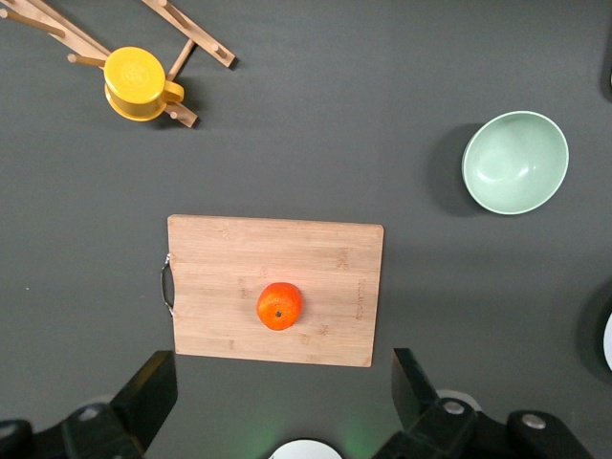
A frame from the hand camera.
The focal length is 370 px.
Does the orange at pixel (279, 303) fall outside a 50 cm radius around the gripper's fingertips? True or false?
false
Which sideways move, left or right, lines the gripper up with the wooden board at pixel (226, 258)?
left
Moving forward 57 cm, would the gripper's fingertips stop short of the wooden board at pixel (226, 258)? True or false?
false
